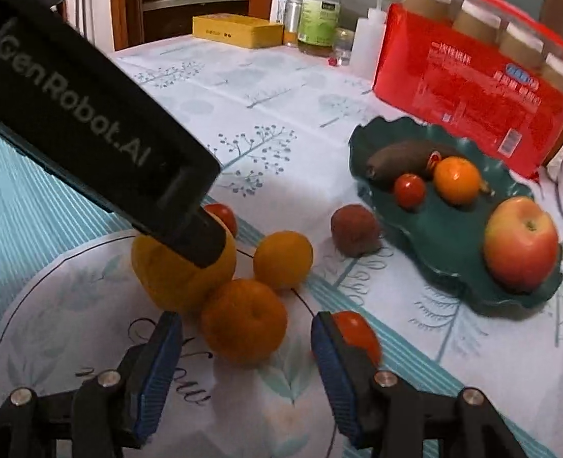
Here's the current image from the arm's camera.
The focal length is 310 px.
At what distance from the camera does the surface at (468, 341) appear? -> About 170 millimetres
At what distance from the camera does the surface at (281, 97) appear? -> About 368 millimetres
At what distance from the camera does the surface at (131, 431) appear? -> About 54 millimetres
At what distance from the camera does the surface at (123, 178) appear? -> About 53 millimetres
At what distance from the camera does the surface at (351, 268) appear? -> About 198 millimetres
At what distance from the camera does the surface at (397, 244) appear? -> About 219 millimetres
